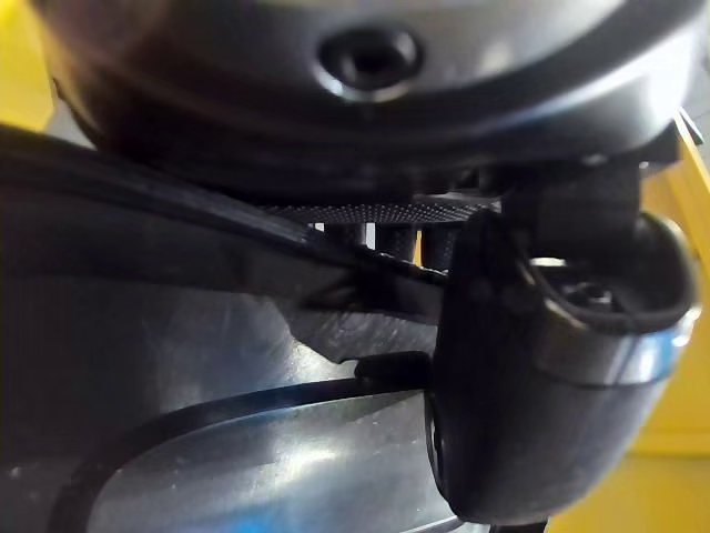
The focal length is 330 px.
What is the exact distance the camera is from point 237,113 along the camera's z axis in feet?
0.166

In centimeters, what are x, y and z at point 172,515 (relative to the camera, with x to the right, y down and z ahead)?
(-4.6, 5.3, 7.6)

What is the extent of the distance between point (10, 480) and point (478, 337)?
3.69 inches

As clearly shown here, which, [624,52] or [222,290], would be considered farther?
[222,290]

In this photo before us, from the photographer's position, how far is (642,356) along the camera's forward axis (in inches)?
1.91

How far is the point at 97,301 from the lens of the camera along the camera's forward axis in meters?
0.060

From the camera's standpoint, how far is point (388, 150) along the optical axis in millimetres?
53

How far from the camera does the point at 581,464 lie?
0.062 m

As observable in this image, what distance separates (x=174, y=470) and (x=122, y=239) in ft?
0.167

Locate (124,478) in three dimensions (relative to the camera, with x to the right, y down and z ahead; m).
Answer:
(-0.052, 0.040, 0.069)

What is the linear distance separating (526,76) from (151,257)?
68mm

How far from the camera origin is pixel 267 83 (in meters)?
0.047

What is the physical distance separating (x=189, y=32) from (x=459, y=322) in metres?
0.061

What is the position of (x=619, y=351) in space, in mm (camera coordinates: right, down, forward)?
(35, 9, 48)

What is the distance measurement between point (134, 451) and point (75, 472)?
1.1 centimetres

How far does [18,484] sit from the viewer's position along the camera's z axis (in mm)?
62

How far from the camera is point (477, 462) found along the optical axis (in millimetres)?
69

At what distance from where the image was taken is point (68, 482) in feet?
0.216

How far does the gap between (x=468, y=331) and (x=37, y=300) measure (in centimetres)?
7.7

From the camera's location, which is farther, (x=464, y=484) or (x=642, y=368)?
(x=464, y=484)

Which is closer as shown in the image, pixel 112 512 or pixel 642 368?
pixel 642 368
